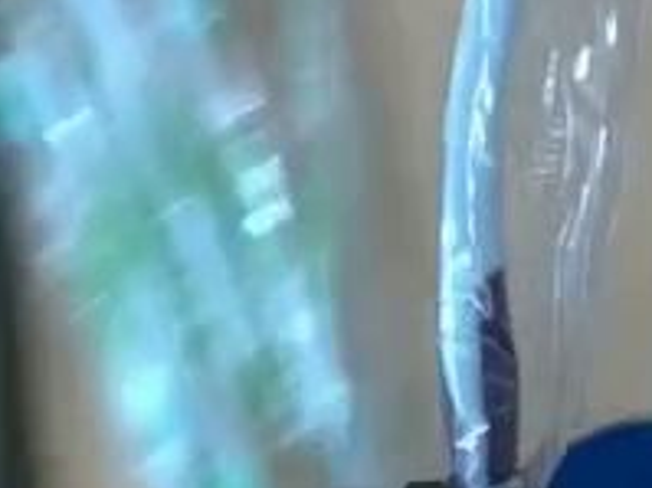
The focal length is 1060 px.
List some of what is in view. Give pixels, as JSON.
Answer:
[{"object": "wrapped toothbrush", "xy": [519, 165]}]

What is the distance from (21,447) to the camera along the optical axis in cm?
38.6

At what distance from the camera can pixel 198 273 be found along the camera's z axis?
0.35 metres

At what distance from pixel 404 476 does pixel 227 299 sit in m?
0.08

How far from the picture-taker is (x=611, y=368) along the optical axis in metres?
0.31

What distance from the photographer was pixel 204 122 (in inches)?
14.25

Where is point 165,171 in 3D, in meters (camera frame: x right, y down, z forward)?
(-0.053, -0.023, 0.361)

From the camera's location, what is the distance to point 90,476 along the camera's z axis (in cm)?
36.6

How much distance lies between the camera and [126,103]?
0.37m

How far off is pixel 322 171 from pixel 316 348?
5.8cm

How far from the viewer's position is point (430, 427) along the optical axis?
0.33 m

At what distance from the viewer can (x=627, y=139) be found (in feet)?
1.04

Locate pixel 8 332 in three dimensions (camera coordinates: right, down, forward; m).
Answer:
(-0.115, 0.033, 0.392)
